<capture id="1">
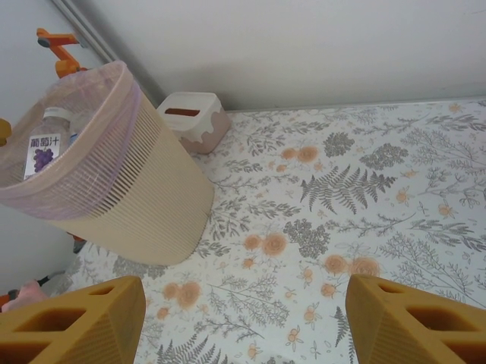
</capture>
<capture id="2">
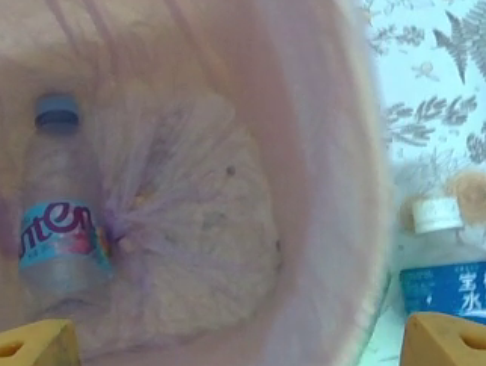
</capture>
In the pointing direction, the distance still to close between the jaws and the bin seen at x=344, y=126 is 72 mm.
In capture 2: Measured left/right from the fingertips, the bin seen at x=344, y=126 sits 28 mm right.
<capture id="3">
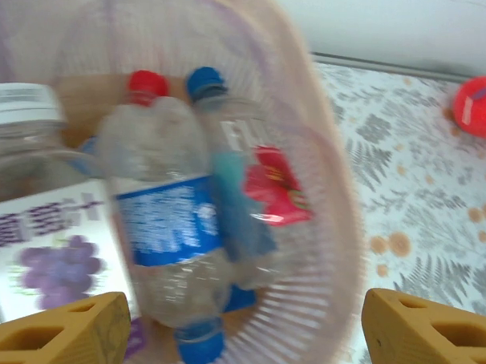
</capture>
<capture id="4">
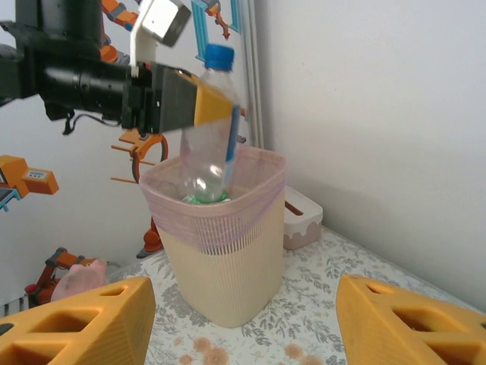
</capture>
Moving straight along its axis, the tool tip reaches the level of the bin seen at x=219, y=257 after 327 mm.
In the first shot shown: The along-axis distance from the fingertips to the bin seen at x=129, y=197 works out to 299 mm.
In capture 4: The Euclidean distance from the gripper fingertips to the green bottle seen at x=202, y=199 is 362 mm.
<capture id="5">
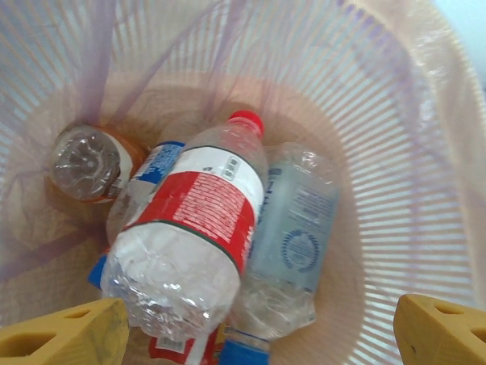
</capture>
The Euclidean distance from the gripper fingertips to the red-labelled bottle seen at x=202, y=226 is 62 mm.
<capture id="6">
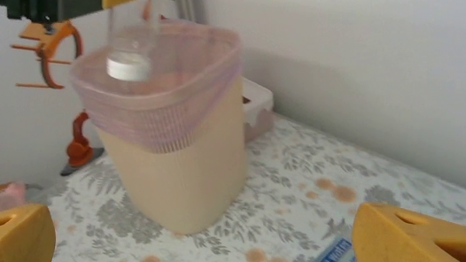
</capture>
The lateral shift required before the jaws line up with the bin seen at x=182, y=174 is 28 mm left.
